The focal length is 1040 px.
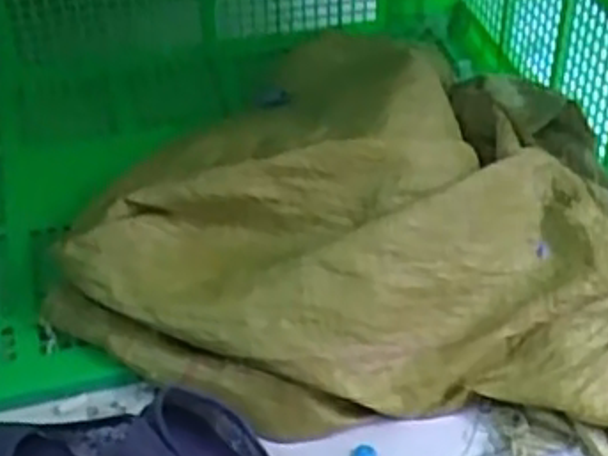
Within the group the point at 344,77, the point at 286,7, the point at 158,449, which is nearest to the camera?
the point at 158,449

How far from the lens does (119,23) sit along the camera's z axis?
1385 mm

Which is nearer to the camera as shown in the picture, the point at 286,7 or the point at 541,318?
the point at 541,318

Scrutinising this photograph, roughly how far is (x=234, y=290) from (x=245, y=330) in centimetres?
4.7

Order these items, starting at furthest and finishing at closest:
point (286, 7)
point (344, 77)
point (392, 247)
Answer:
point (286, 7) → point (344, 77) → point (392, 247)

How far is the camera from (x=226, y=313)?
38.28 inches

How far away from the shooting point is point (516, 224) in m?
1.03

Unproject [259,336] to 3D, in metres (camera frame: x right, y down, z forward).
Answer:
(-0.041, 0.100, 0.962)

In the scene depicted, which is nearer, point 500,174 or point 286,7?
point 500,174

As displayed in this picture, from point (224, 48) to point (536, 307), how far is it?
24.98 inches

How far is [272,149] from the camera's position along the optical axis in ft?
3.51

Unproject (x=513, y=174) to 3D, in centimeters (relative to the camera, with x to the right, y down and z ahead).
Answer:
(21.3, -5.4, 105.1)

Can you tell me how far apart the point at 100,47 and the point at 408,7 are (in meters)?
0.44

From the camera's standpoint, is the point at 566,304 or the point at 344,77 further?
the point at 344,77

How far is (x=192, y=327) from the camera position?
97.5 centimetres

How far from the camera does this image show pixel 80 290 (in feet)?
3.38

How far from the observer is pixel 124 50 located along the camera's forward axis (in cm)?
140.0

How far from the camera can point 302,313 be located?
0.96m

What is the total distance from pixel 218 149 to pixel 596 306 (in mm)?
409

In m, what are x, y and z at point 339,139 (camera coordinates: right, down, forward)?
(0.034, -0.085, 1.006)

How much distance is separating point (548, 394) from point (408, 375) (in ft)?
0.43

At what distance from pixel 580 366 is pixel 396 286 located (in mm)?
188

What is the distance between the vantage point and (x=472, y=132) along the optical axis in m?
1.21
